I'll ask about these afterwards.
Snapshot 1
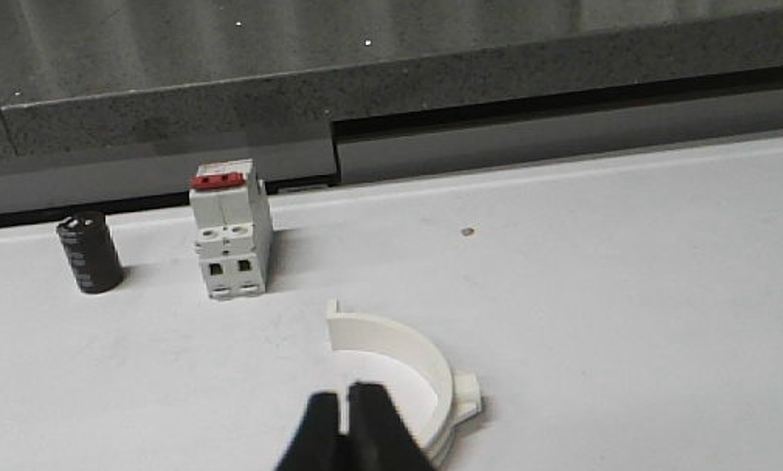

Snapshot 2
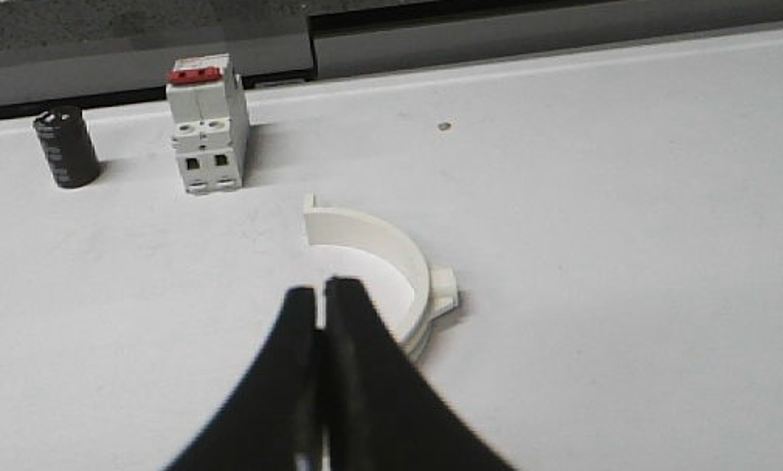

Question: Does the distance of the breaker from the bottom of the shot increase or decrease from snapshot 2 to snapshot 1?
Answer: decrease

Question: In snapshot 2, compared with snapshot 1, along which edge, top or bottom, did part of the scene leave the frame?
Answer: top

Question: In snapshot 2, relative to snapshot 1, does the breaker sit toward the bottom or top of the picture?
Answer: top

